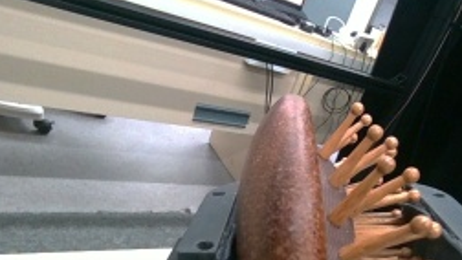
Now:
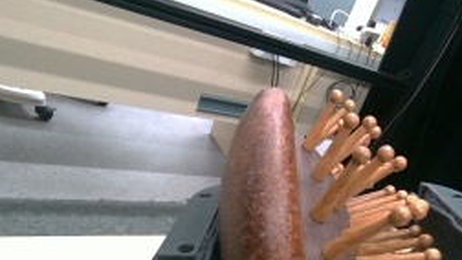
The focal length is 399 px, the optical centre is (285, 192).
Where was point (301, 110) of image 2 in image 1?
hidden
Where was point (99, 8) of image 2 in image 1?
[92, 22]
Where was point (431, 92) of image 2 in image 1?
[426, 96]
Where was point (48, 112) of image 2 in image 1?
[47, 126]
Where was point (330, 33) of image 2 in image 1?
[325, 40]
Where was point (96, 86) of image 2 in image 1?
[94, 99]
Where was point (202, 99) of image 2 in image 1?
[198, 109]
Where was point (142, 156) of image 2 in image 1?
[140, 167]
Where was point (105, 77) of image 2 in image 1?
[100, 90]
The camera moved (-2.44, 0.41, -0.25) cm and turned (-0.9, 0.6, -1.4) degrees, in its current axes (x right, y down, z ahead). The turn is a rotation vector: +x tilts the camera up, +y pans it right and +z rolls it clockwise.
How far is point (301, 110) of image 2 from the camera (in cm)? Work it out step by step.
Same point in image 1: hidden, so can't triangulate
Depth by eye ≈ 158.1 cm
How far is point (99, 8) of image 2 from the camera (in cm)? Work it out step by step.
Same point in image 1: (92, 22)
Lens distortion: small
Corrected for the turn = (92, 22) rotated by (0.9, -0.6, 1.4) degrees = (90, 9)
Parallax in x = 90 - 99 = -9 px, too small to triangulate
Depth by eye ≈ 106.7 cm
